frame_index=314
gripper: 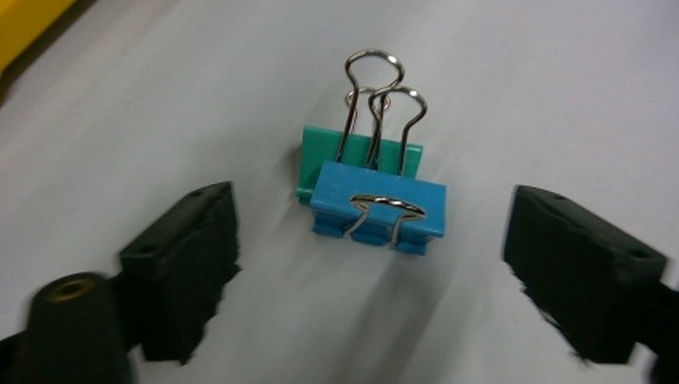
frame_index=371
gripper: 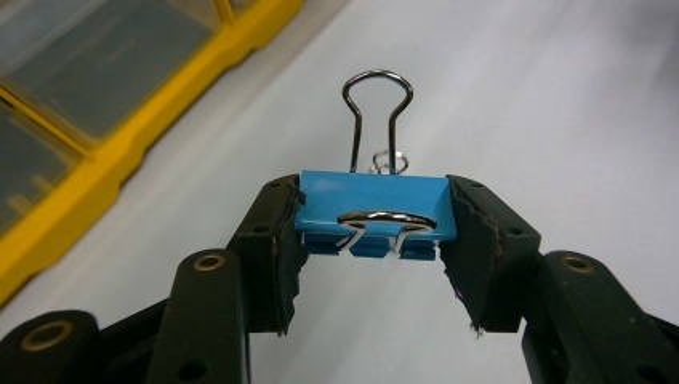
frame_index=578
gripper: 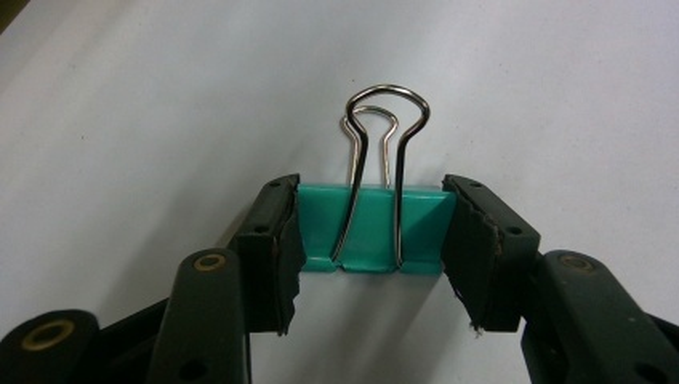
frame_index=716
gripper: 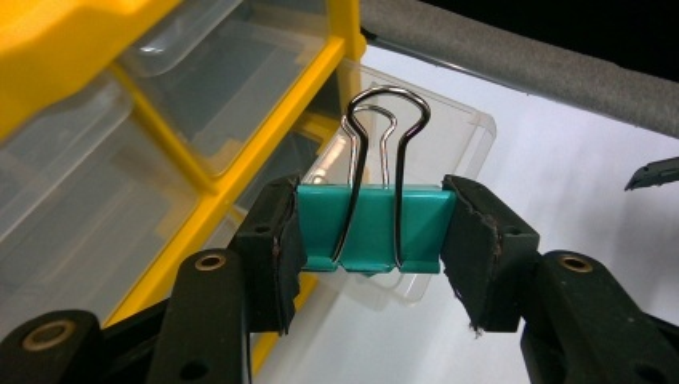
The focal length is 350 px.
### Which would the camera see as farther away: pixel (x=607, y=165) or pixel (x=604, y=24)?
pixel (x=604, y=24)

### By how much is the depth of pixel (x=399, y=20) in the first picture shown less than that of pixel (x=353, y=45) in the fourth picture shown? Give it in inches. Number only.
2.1

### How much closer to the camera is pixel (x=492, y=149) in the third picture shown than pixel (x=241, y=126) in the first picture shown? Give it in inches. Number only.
1.1

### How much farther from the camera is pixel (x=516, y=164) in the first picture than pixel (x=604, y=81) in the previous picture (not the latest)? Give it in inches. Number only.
0.8

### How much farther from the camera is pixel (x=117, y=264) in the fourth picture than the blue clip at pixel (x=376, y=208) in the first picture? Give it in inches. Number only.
1.0

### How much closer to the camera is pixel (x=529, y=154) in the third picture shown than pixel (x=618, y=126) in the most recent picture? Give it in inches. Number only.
11.6

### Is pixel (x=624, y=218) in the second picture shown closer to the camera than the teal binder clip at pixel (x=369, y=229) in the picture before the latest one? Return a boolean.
false

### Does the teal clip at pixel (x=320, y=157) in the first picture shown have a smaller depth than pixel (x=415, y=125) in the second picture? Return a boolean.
true

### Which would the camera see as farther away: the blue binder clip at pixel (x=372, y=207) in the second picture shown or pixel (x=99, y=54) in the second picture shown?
pixel (x=99, y=54) in the second picture shown

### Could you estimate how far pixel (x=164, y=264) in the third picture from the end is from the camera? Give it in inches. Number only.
7.7

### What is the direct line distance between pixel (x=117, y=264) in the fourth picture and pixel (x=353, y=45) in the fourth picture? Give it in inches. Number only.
6.8

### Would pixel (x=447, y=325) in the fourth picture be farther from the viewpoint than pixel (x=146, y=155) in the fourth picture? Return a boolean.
true

